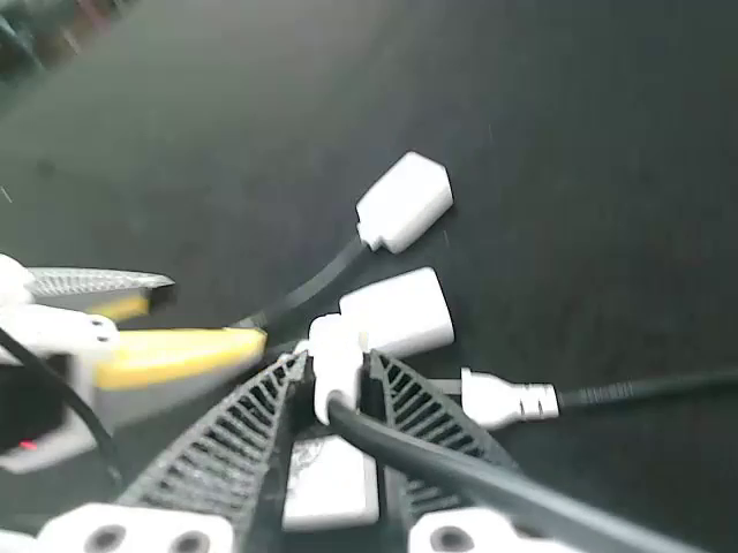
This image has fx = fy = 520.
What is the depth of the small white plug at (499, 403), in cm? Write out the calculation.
Real size ~ 3.9 cm
Endpoints: (461, 395), (557, 415)
Apparent size = sqrt((557 - 461)**2 + (415 - 395)**2) = 98 px
Depth = focal length * real size / apparent size = 520 * 3.9 / 98 = 20.7 cm
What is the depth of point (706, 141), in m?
0.256
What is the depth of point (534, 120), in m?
0.298
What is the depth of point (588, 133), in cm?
28.1
